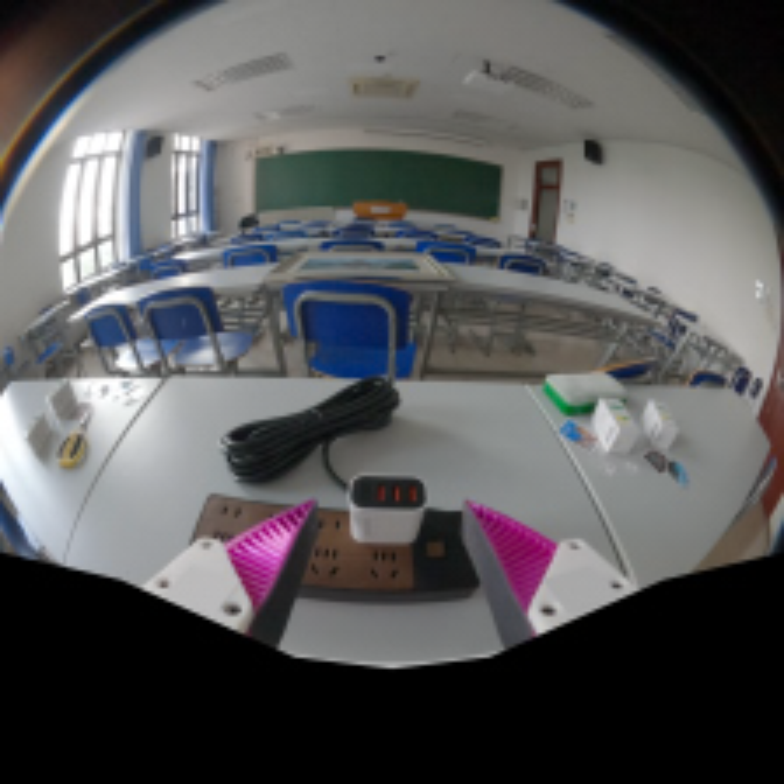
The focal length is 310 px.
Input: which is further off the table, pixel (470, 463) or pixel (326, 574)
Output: pixel (326, 574)
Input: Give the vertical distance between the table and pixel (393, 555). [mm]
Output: 33 millimetres
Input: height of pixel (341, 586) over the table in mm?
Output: 33 millimetres
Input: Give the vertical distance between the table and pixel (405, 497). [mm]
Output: 84 millimetres
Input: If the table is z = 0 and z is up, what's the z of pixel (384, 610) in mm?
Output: 0 millimetres
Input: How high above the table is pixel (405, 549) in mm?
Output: 34 millimetres
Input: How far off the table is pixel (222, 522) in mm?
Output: 34 millimetres
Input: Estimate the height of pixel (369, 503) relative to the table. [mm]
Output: 84 millimetres
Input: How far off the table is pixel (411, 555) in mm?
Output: 33 millimetres
